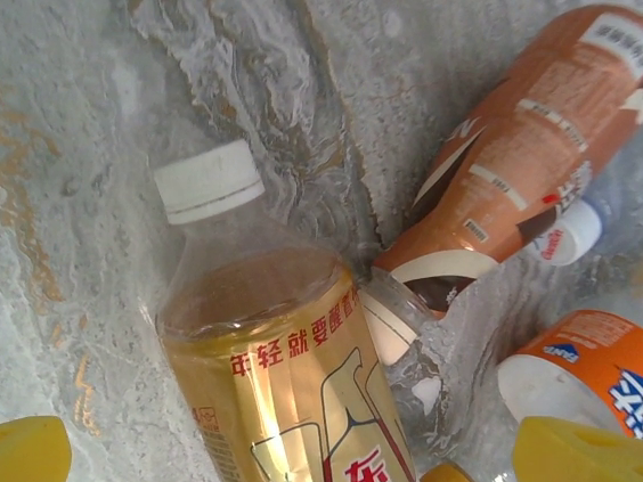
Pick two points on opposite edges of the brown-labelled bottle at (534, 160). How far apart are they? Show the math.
True size ≈ 5.1 cm
Endpoints: (475, 109), (574, 195)
Size in the image = √((574 - 475)² + (195 - 109)²) = 131 px
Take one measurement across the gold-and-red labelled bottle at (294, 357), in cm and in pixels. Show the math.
True size ≈ 6.0 cm
Endpoints: (183, 394), (370, 333)
Size in the image = √((370 - 183)² + (394 - 333)²) = 197 px
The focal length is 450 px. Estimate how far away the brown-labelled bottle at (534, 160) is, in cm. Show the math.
Depth = focal length × true size / size in the image = 450 × 5.1 / 131 = 17.5 cm
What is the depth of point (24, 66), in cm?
13.8
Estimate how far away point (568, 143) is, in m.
0.164
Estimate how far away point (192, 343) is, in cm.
12.4
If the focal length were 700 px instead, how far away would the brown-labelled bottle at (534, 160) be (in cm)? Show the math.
Depth = focal length × true size / size in the image = 700 × 5.1 / 131 = 27.3 cm
